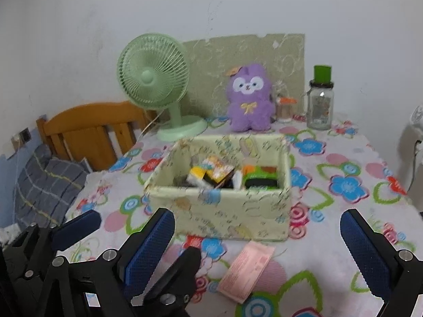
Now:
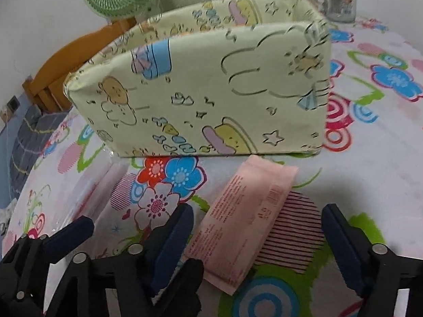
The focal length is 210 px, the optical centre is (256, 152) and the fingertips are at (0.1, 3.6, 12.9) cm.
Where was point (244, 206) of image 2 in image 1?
[248, 265]
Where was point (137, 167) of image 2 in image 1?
[181, 240]
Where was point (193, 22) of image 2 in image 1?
[216, 147]
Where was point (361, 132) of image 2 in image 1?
[313, 228]
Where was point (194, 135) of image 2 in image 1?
[223, 229]
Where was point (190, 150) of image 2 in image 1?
[218, 235]
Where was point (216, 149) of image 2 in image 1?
[233, 236]
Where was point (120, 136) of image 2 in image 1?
[177, 223]
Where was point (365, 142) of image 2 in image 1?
[314, 233]
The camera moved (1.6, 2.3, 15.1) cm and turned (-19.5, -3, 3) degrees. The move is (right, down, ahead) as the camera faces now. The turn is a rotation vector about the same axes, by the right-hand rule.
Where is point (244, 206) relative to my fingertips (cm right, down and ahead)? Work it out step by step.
In image 1: (248, 265)
Lens distortion: too large to triangulate
Estimated depth: about 12.5 cm
Right of the camera = (x - centre x) * depth / focal length = (244 - 256) * 12.5 / 210 = -0.7 cm
Down from the camera = (y - centre y) * depth / focal length = (206 - 152) * 12.5 / 210 = 3.2 cm
From the fingertips = (right, down, depth) - fingertips = (-0.7, 3.2, 12.5) - (0.1, 3.6, 12.9) = (-0.8, -0.4, -0.4) cm
Would closing now pinch that exact spot? yes
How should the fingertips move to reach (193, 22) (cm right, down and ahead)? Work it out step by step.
In image 1: (216, 147)
Lens distortion: too large to triangulate
Estimated depth: about 20.4 cm
Right of the camera: about -7.4 cm
Down from the camera: about -15.2 cm
From the fingertips = (right, down, depth) - fingertips = (-7.4, -15.2, 20.4) - (0.1, 3.6, 12.9) = (-7.5, -18.8, 7.5) cm
Would closing now pinch that exact spot? no
